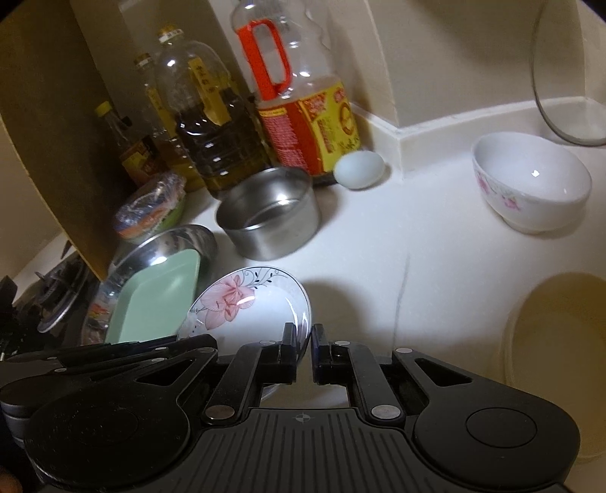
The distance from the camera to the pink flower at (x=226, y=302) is 18.7 cm.
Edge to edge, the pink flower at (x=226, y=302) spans 3.4 cm.
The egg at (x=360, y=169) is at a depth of 31.1 cm.
